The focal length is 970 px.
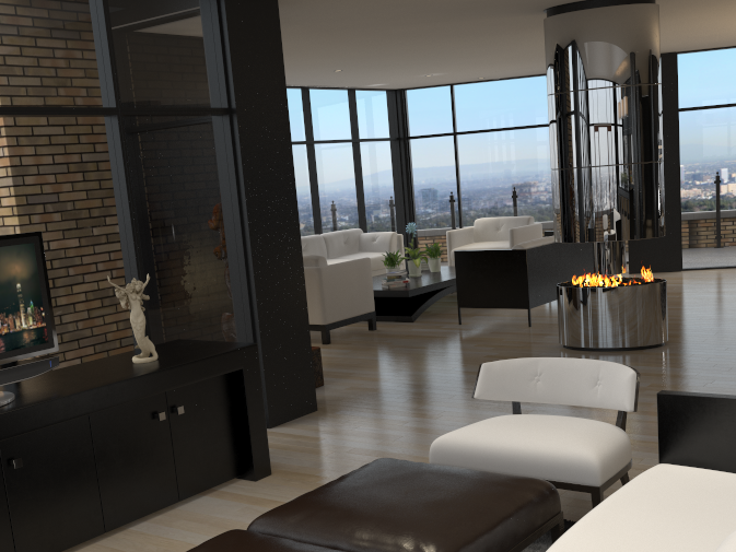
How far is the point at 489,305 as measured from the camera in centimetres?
950

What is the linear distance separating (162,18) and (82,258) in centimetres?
151

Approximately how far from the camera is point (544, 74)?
13.8m

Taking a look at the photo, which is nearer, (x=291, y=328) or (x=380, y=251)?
(x=291, y=328)

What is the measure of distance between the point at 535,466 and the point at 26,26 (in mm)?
3336

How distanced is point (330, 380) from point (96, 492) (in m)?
3.29

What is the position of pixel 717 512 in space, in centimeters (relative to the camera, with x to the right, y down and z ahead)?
(105, 71, 284)

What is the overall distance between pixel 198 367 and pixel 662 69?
361 inches

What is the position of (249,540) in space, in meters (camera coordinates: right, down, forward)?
(-0.38, 0.84, 3.02)

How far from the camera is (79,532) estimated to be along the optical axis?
14.3 ft

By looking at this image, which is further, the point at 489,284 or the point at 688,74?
the point at 688,74

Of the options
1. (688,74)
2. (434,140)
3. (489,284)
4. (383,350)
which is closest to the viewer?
(383,350)

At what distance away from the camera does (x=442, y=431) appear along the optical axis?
5.84 m

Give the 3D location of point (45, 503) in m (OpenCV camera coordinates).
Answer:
(-1.42, 1.00, 4.21)

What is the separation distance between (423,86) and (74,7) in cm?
944

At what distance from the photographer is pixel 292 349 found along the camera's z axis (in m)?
6.43

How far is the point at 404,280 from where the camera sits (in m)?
10.4

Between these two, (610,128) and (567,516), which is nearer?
(567,516)

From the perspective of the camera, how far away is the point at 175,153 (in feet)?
18.9

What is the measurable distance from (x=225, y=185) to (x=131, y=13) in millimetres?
1142

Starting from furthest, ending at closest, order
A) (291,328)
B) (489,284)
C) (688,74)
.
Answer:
(688,74) → (489,284) → (291,328)

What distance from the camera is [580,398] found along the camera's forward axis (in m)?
4.35

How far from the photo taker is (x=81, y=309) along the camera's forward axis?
5223 millimetres
